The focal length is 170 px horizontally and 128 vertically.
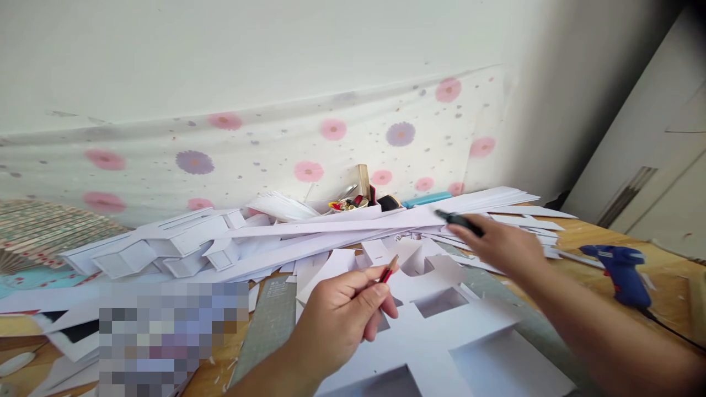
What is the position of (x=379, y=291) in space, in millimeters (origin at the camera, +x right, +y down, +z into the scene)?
(25, 120, 163)

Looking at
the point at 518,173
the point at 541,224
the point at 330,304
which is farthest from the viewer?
the point at 518,173

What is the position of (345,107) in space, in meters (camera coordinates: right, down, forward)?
(-0.021, -0.326, 0.476)

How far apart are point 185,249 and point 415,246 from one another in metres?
0.473

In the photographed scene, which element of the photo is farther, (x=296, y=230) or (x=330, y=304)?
(x=296, y=230)

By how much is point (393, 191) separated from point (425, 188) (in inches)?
5.27

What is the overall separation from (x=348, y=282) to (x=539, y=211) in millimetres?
652

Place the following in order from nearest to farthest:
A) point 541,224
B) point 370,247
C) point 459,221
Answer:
point 459,221 → point 370,247 → point 541,224

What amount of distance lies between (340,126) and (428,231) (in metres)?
0.470

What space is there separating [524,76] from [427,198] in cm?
53.1

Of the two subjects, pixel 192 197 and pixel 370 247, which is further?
pixel 192 197

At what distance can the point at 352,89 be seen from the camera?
1.489 ft

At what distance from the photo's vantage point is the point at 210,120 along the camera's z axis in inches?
17.09

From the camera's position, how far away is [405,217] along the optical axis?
512 mm

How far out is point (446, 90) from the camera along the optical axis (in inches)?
19.15

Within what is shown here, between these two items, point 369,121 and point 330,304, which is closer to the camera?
point 330,304

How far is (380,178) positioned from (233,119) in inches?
18.47

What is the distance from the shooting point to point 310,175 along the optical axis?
568 millimetres

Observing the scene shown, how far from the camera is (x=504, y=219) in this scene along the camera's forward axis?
0.488 meters

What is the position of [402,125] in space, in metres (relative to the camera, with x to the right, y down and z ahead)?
(0.151, -0.287, 0.524)

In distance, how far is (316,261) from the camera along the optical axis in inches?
16.33

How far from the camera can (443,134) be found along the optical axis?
0.558 metres

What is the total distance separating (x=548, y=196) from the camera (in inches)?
30.77
